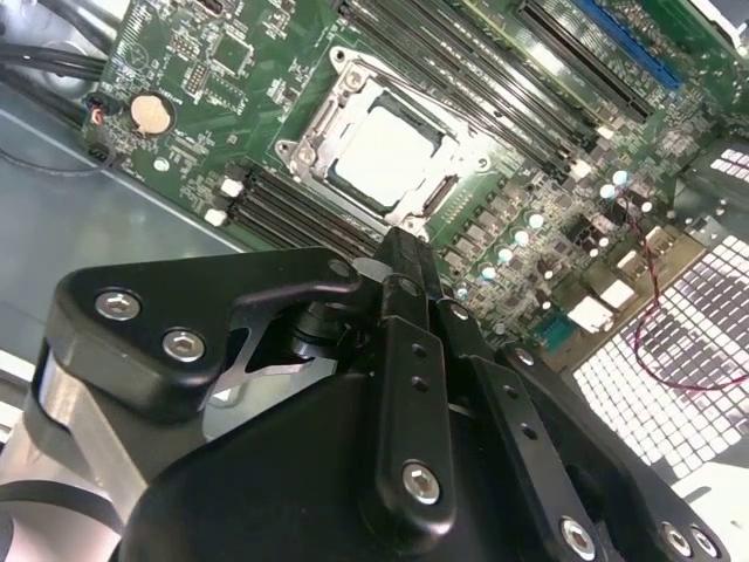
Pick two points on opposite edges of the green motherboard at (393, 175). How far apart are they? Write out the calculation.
True span: about 31.3 cm
Edge pixels: (132, 175), (680, 175)
Span in the image = 680 - 132 = 548 px
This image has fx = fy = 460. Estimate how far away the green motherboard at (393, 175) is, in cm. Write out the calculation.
Depth = focal length * true span / span in the image = 460 * 31.3 / 548 = 26.3 cm
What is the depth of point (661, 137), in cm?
25.2
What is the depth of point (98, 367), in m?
0.067
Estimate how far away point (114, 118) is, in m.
0.250
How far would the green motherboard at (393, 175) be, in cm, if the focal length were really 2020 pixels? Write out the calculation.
Depth = focal length * true span / span in the image = 2020 * 31.3 / 548 = 115.4 cm
